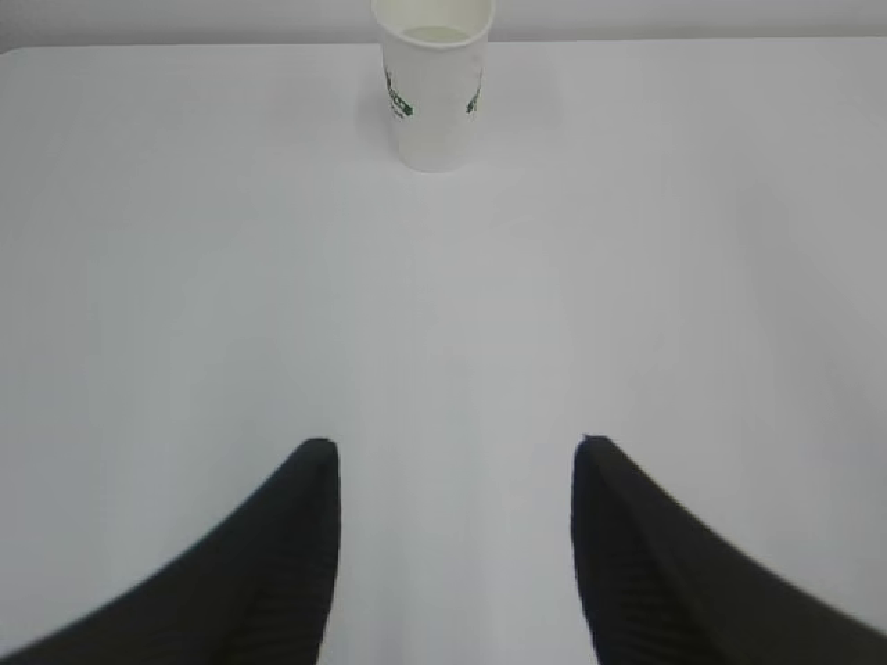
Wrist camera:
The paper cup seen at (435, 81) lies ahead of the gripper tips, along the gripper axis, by 37.1 cm.
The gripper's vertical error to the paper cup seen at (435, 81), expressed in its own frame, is 5.5 cm up.
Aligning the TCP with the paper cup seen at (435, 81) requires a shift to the left.
